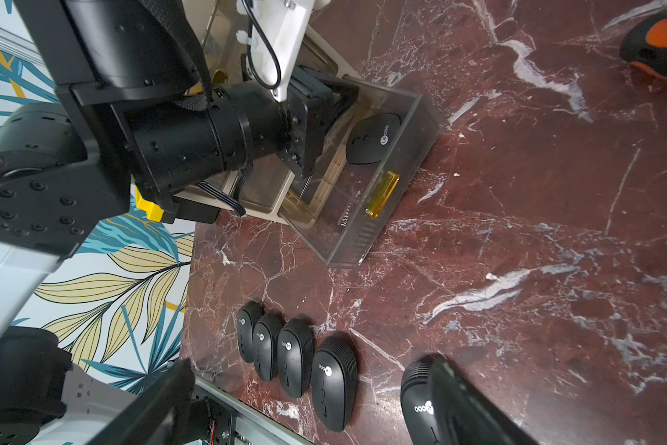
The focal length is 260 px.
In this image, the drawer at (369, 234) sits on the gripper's right.
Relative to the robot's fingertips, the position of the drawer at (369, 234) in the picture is higher.
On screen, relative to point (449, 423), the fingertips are higher.
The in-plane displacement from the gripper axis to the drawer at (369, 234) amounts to 7.2 cm right and 6.0 cm down.
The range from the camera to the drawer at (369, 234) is 31.1 cm.
